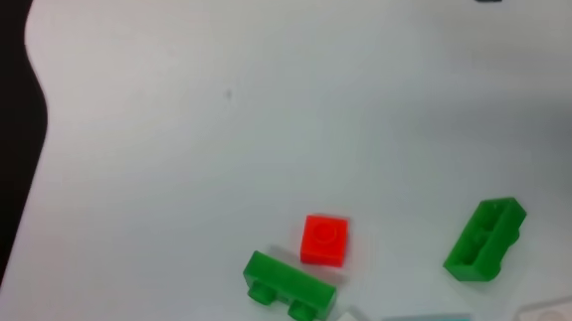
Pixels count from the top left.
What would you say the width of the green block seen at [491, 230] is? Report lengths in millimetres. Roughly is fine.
16 mm.

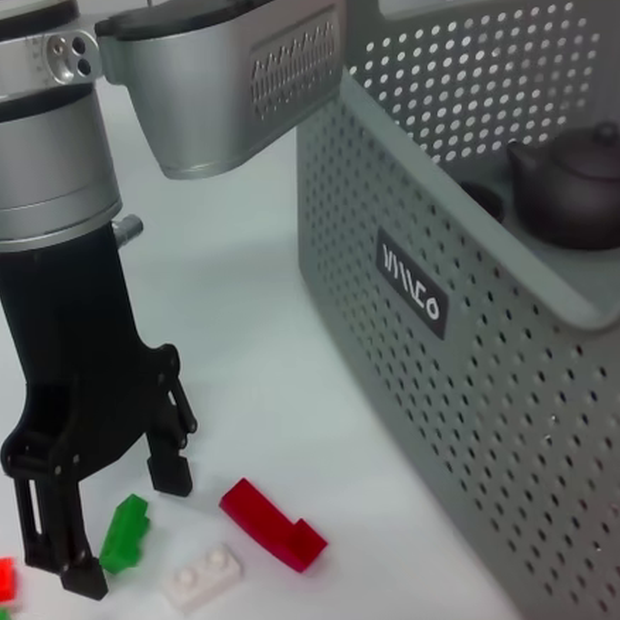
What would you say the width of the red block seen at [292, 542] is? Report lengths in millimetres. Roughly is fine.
17 mm.

